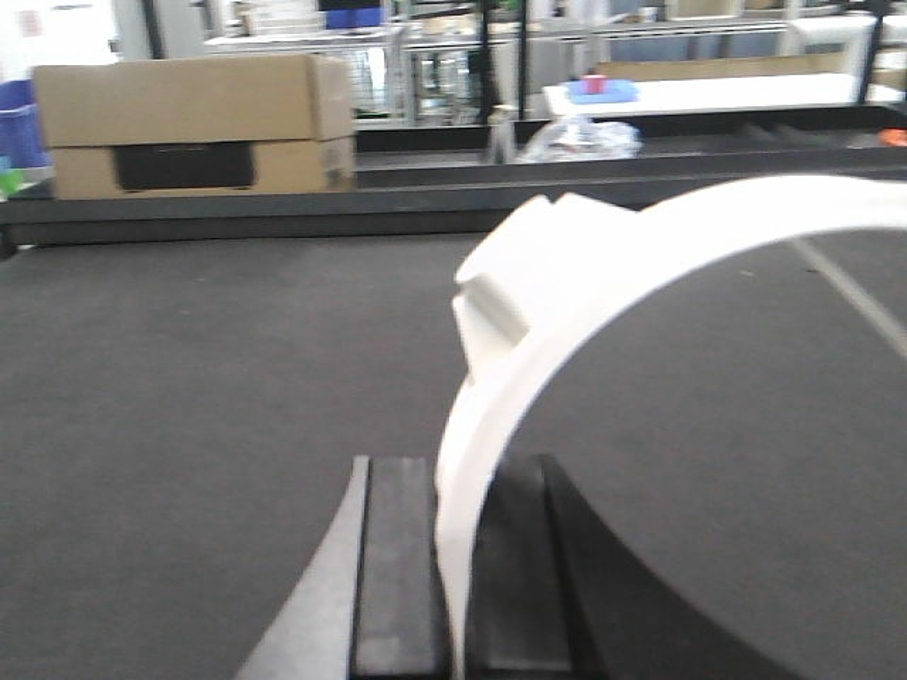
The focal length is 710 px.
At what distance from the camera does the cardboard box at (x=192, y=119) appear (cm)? 108.4
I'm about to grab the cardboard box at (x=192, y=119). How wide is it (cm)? 20.4
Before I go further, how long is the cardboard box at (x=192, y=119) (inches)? 18.8
